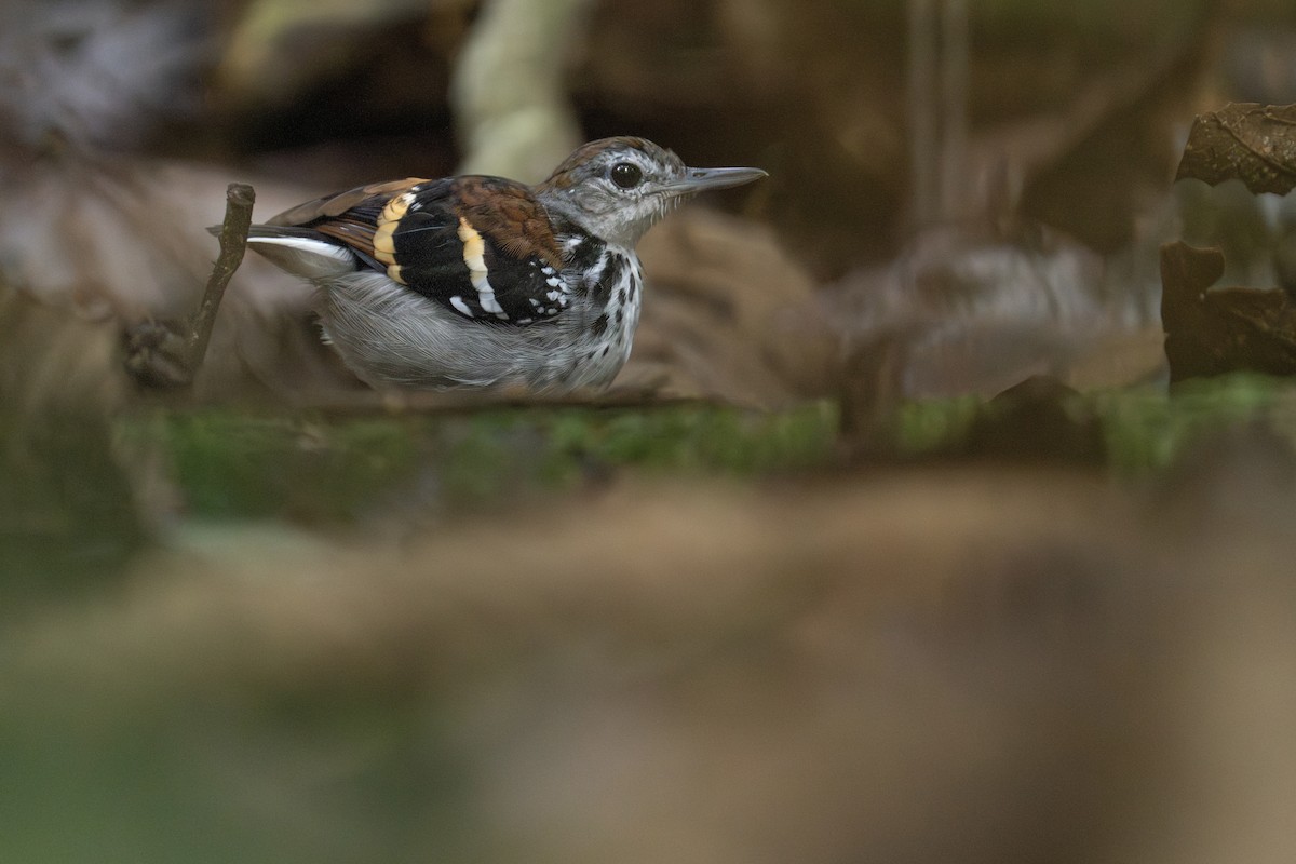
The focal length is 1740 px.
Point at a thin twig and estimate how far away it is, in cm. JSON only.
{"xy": [220, 271], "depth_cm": 30.6}
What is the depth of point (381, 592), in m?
0.222
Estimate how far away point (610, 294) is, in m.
0.315
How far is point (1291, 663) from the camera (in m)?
0.223
